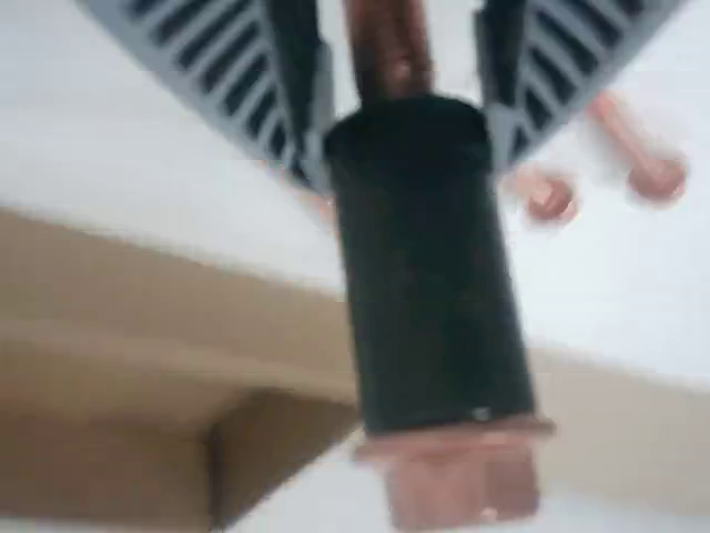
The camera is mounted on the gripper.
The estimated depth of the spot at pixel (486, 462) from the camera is 0.08 metres.
